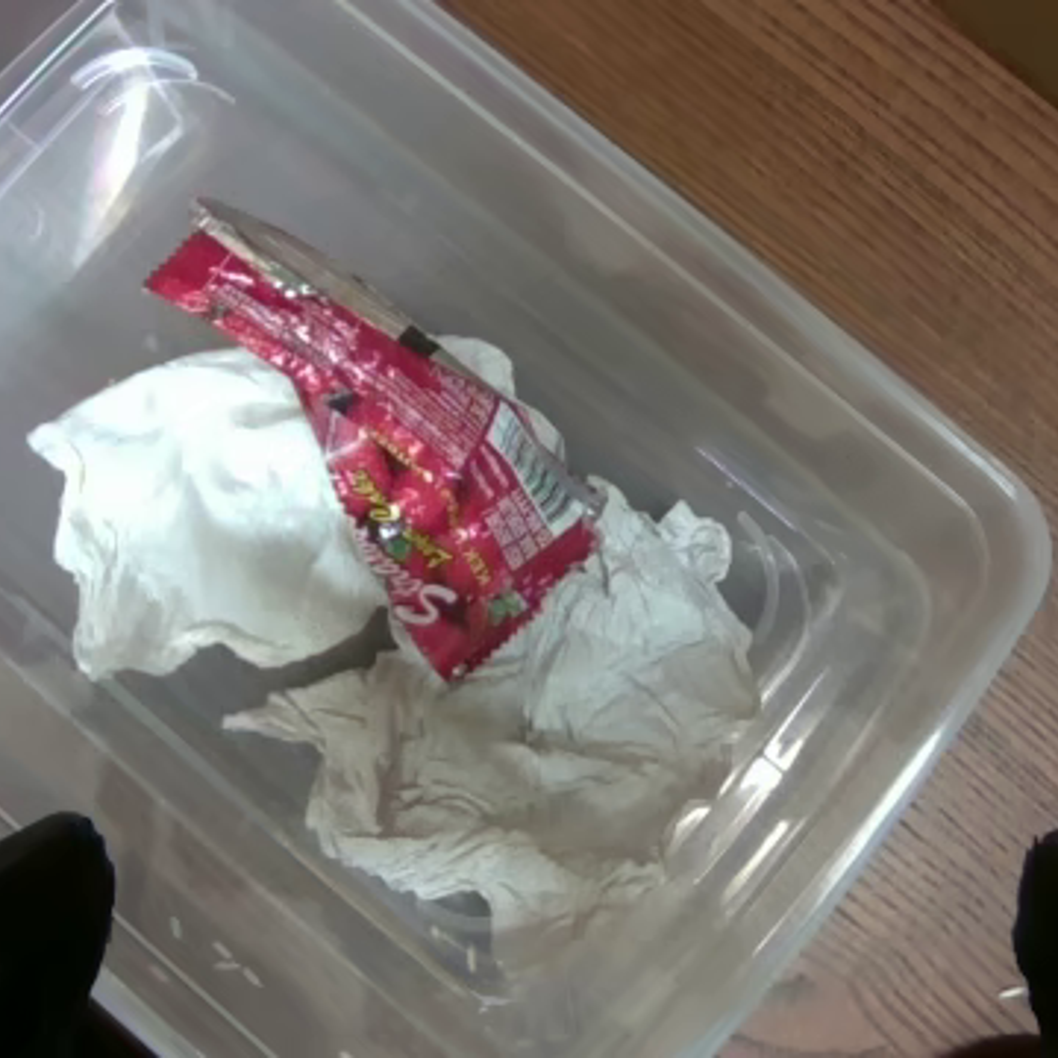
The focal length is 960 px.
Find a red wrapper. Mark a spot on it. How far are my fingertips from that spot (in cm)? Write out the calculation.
Where the fingertips would meet: at (557, 870), depth ~ 9.5 cm
Red wrapper: at (468, 509), depth ~ 24.8 cm
Ahead = object depth - fingertip depth = 24.8 - 9.5 = 15.3 cm
Right of the fingertips ~ -2.5 cm
Down from the fingertips ~ -4.0 cm
Straight-line distance = sqrt(ahead**2 + right**2 + down**2) = sqrt(15.3**2 + (-2.5)**2 + (-4.0)**2) = 16.0 cm
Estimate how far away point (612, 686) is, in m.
0.264
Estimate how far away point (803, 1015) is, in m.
0.274
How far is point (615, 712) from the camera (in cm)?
26.4
